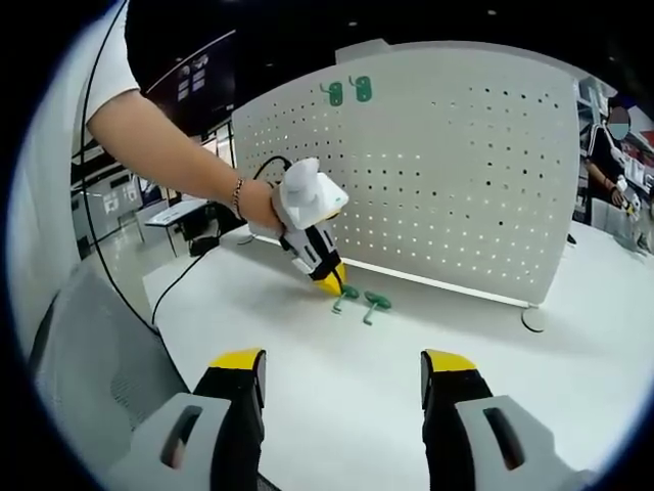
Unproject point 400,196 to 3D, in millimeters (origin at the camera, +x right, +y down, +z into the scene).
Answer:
(92, -83, 312)

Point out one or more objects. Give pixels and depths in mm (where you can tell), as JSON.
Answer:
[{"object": "dark cable", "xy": [186, 271]}, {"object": "upright white pegboard", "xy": [460, 173], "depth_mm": 245}]

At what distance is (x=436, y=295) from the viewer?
1.040 ft

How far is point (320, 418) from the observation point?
0.162m

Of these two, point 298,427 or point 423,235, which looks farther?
point 423,235

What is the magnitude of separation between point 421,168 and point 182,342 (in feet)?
1.446

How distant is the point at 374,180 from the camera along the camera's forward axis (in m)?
0.325

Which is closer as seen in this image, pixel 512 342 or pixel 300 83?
pixel 512 342

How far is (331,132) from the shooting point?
0.326 meters

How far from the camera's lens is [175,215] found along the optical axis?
1.986 ft

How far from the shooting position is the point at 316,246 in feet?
1.013

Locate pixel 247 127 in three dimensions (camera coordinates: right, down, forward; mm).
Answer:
(-226, -305, 433)

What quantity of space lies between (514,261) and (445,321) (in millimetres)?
140

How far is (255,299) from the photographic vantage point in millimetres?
344

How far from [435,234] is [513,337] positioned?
0.641 feet

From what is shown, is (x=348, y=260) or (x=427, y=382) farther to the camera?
(x=348, y=260)

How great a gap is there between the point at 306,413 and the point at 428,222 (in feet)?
0.969

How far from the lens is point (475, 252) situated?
0.275m
